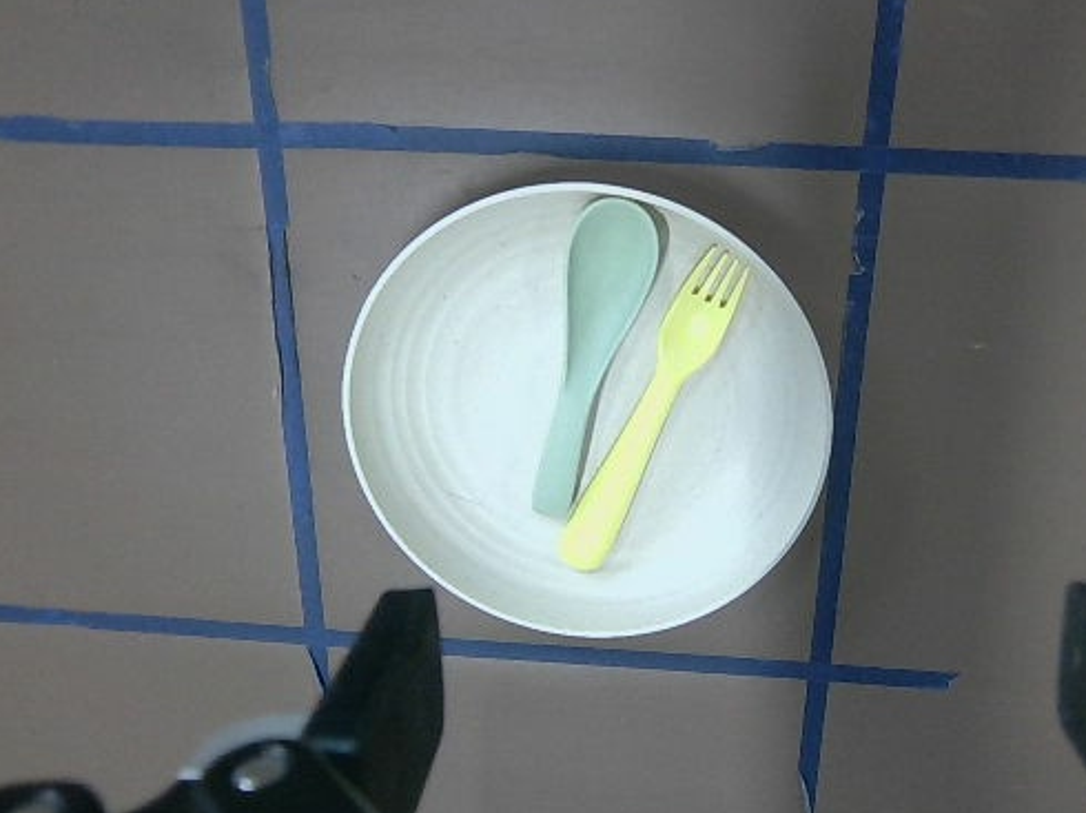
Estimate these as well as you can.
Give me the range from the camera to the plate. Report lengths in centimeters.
Depth: 43.1 cm.

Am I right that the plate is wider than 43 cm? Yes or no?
no

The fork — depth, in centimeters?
Roughly 40.9 cm.

